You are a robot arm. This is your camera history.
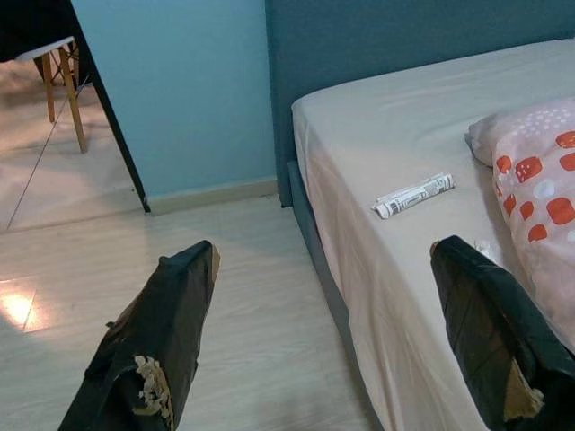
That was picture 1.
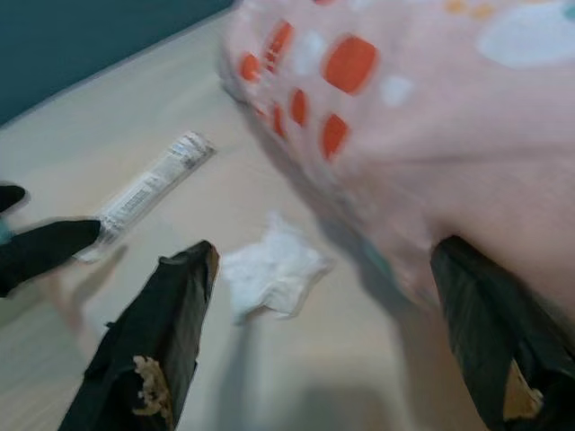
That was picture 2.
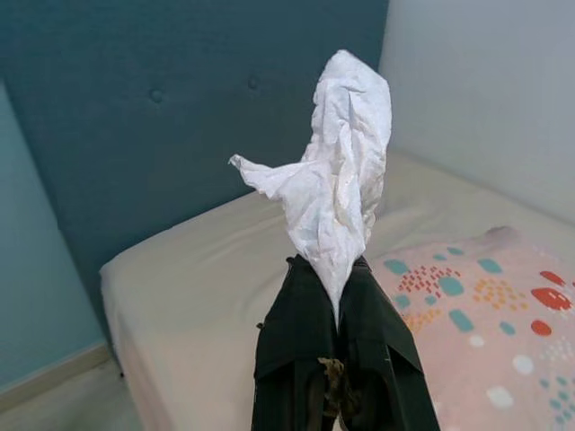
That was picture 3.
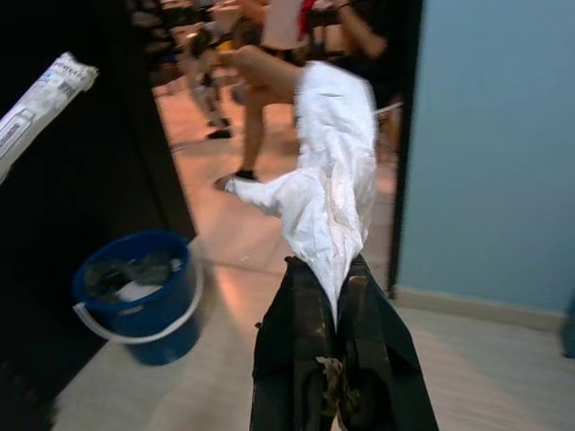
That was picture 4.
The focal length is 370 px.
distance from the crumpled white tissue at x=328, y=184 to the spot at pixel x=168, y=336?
38.1 in
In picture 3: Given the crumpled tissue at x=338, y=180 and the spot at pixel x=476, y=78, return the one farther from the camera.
the spot at pixel x=476, y=78
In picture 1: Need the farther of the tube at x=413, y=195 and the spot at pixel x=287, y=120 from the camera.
the spot at pixel x=287, y=120
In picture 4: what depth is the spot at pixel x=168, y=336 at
37.6 in
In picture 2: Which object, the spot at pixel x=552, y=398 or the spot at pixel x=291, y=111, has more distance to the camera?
the spot at pixel x=291, y=111
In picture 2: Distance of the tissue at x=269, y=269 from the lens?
7.7 in
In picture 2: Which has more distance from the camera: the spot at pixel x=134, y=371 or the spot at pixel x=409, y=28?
the spot at pixel x=409, y=28
